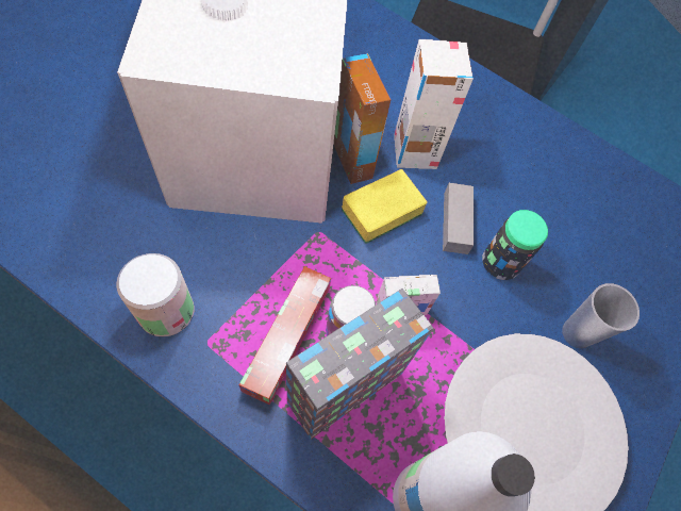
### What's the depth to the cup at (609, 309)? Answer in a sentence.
The estimated depth of the cup at (609, 309) from the camera is 75.9 centimetres.

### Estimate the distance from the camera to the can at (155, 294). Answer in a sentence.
From the viewpoint of this photo, the can at (155, 294) is 66.6 centimetres away.

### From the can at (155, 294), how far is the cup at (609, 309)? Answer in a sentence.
The distance from the can at (155, 294) to the cup at (609, 309) is 61.3 centimetres.

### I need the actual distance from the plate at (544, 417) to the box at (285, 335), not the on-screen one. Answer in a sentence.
The 3D distance between the plate at (544, 417) and the box at (285, 335) comes to 37.5 centimetres.

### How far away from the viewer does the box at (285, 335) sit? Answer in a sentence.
The scene depth at the box at (285, 335) is 73.1 centimetres.

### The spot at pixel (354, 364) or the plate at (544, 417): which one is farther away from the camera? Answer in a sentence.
Of the two, the spot at pixel (354, 364) and the plate at (544, 417), the farther is the plate at (544, 417).

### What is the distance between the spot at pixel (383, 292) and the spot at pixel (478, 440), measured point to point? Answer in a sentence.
A string stretched from the spot at pixel (383, 292) to the spot at pixel (478, 440) would measure 29.2 centimetres.

